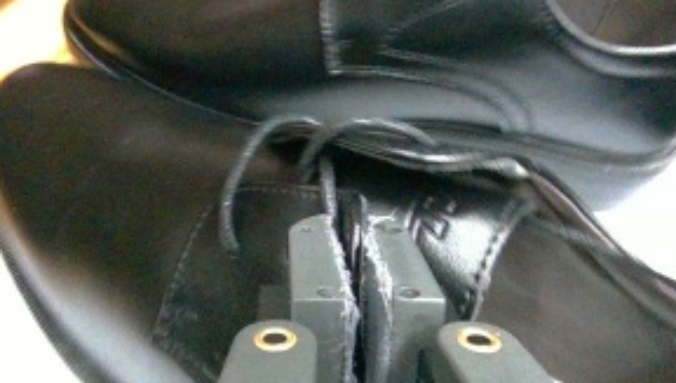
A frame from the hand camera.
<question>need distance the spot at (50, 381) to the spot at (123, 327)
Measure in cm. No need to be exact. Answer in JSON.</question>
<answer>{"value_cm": 6}</answer>
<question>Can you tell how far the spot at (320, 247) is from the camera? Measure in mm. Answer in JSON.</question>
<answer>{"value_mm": 93}</answer>
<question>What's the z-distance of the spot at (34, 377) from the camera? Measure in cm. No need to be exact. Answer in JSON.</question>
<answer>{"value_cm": 17}</answer>
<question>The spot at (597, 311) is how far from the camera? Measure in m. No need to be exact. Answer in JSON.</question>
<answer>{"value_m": 0.10}</answer>
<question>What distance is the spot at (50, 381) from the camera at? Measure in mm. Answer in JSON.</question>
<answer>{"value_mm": 173}</answer>
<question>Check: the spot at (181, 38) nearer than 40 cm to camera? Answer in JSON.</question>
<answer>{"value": true}</answer>
